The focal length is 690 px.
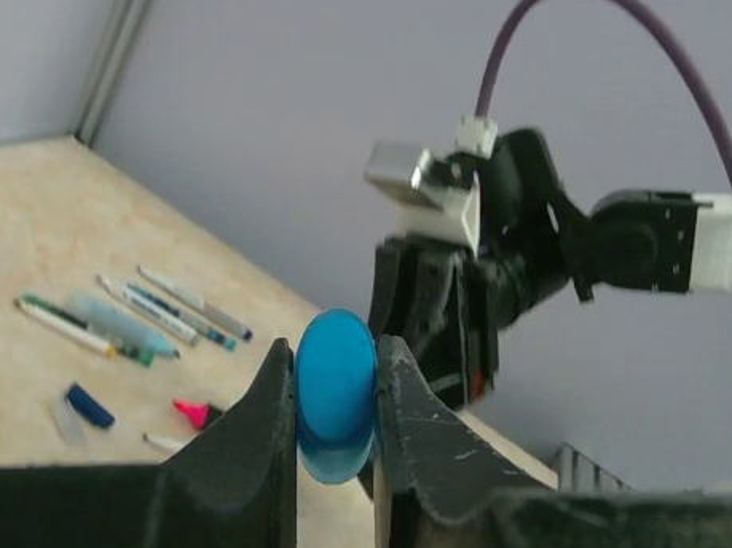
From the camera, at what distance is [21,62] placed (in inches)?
28.85

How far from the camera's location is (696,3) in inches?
26.68

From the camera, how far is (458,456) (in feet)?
0.28

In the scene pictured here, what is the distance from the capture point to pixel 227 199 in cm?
87.5

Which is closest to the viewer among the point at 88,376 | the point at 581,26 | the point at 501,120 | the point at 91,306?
the point at 88,376

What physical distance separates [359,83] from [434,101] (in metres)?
0.09

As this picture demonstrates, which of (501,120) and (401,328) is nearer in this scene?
(401,328)

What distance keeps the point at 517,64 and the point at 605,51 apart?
0.291 ft

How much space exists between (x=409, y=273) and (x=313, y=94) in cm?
45.9

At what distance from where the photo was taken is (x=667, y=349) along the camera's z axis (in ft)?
2.55

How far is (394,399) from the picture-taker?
0.355 feet

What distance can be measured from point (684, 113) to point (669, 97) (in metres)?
0.02

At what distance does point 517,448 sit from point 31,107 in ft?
2.26

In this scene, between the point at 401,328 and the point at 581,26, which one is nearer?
the point at 401,328

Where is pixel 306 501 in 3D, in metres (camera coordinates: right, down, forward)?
(-0.046, 0.176, 0.536)

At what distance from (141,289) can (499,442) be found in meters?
0.42

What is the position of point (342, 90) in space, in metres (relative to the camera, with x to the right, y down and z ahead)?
(-0.029, -0.214, 0.798)

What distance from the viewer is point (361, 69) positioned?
0.79 meters

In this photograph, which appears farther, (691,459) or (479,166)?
(691,459)

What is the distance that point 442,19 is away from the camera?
2.449 ft

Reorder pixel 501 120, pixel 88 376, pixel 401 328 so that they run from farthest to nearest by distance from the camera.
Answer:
pixel 501 120 → pixel 88 376 → pixel 401 328

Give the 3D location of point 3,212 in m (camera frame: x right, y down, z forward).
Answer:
(-0.345, -0.058, 0.640)

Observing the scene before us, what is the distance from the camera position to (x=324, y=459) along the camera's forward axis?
0.392 ft
